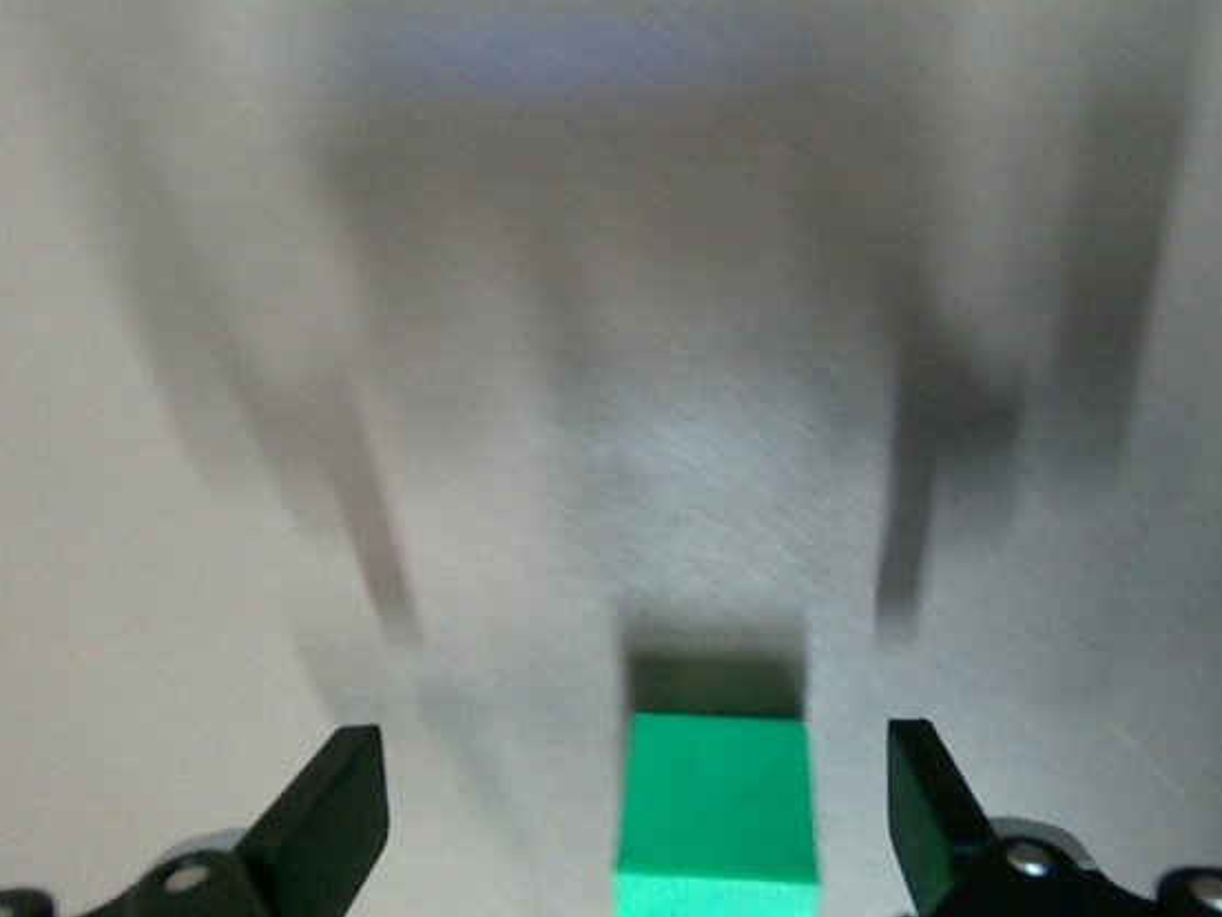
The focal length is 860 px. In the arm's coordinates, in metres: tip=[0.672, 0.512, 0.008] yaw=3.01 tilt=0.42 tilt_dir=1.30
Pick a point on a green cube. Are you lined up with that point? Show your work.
Green cube: pixel (716, 873)
Going straight down, the gripper lands at: (637, 736)
Gap right in the picture ≈ 0.016 m
Gap up in the picture ≈ -0.004 m
Picture right, in the arm's axes = (cos(yaw), sin(yaw)) = (cos(3.01), sin(3.01)) = (-0.991, 0.131)
Picture up, in the arm's axes = (-sin(yaw), cos(yaw)) = (-0.131, -0.991)
Move = gap right * picture right + gap up * picture up = 0.016 * (-0.991, 0.131) + (-0.004) * (-0.131, -0.991) = (-0.015, 0.006) m
Goal = tip + move = (0.672, 0.512) + (-0.015, 0.006) = (0.657, 0.518) m
Distance to move = sqrt((-0.015)^2 + 0.006^2) = 0.016 m
Lined up (within 0.02 m)? 0.016 < 0.02, so yes
